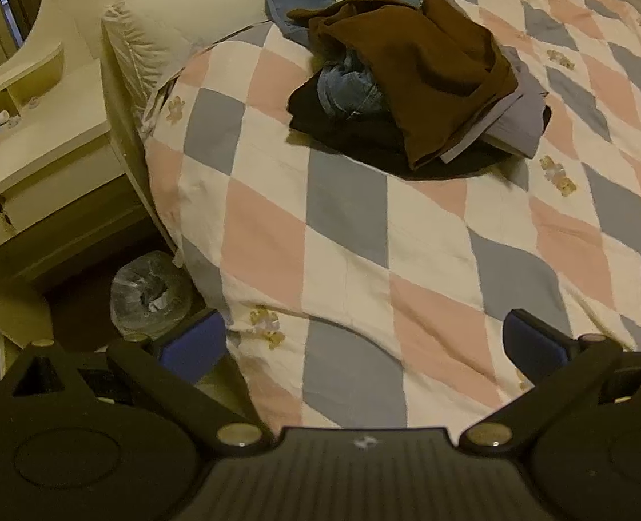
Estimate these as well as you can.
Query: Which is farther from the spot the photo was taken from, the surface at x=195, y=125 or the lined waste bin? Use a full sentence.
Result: When the surface at x=195, y=125 and the lined waste bin are compared by camera distance, the farther is the lined waste bin.
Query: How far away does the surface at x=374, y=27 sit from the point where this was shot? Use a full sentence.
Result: The surface at x=374, y=27 sits 57.9 centimetres from the camera.
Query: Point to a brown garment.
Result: x=430, y=72
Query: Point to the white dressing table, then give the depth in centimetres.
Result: x=12, y=164, 71.2 centimetres
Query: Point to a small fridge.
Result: I can't find the small fridge in this picture.
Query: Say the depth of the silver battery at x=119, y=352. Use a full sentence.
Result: I don't see any silver battery in this image.
